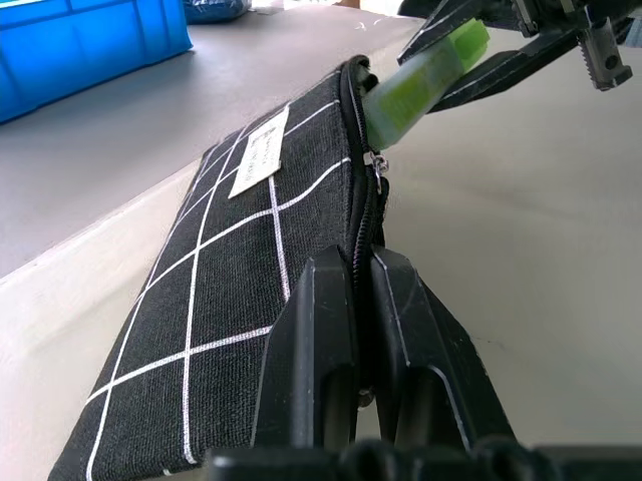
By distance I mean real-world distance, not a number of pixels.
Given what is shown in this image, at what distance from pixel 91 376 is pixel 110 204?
12.9 cm

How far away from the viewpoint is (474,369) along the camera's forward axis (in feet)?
0.205

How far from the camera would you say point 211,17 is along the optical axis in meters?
0.587

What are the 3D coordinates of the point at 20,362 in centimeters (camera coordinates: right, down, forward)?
(-13.2, 5.3, 17.1)

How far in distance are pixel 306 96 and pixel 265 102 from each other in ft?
0.706

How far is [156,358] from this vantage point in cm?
12.9

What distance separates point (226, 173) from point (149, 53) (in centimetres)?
34.7

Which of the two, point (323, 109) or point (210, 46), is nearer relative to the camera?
point (323, 109)

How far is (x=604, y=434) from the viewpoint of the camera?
0.146 meters

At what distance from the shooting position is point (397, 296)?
0.071 m

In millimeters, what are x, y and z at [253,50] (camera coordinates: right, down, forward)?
(-87, -245, 502)

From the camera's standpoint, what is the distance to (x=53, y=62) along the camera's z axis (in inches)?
14.41

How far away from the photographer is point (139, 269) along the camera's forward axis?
8.50 inches

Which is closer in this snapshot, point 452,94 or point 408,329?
point 408,329

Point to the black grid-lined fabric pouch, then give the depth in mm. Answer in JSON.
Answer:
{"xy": [242, 291], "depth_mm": 123}

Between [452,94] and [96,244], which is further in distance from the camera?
[96,244]

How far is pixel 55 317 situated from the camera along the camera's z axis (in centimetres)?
19.0

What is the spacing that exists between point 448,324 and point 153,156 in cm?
29.2
